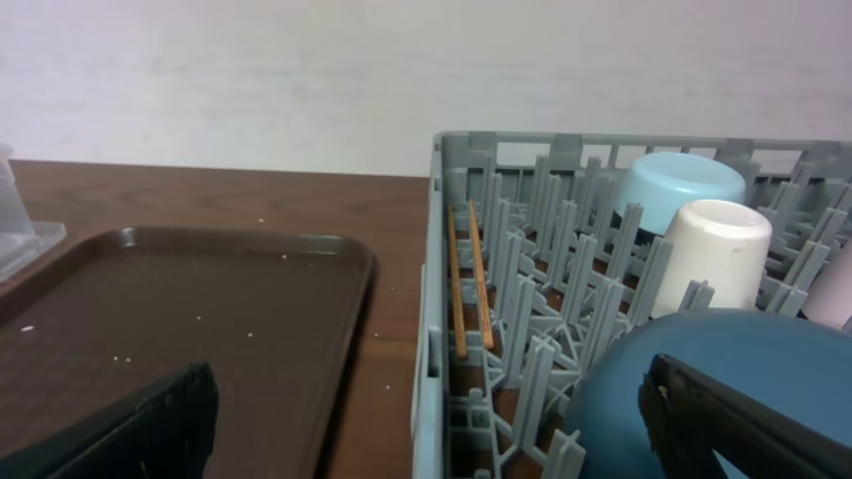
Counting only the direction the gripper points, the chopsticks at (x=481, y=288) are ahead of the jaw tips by 0.245 m.
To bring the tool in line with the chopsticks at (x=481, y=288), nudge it right.
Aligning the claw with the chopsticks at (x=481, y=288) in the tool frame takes 0.048 m to the right and 0.120 m down.
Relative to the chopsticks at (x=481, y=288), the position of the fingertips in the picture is lower.
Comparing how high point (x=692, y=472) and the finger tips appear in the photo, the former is lower.
